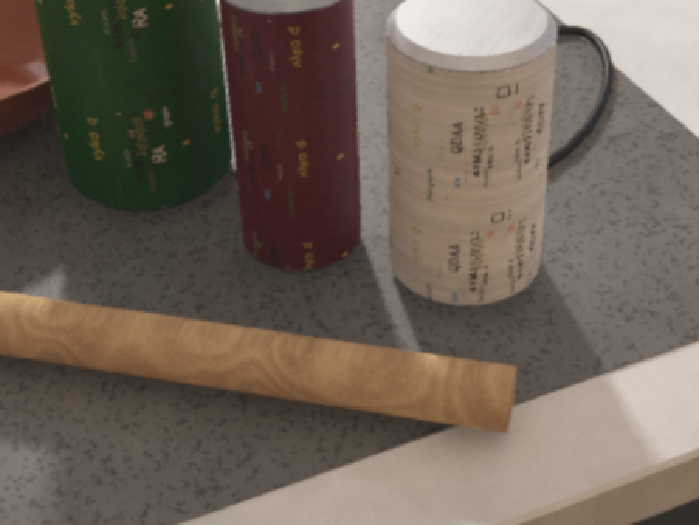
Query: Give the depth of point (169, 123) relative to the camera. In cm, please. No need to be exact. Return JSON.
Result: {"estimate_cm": 57}
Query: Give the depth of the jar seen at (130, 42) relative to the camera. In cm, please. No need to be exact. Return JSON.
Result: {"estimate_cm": 54}
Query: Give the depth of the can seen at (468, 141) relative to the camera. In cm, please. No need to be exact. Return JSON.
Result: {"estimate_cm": 48}
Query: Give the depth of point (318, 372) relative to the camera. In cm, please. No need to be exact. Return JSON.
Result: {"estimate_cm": 48}
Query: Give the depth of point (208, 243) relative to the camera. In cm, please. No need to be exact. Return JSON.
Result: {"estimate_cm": 58}
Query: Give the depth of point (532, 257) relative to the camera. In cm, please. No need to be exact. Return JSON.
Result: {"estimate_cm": 54}
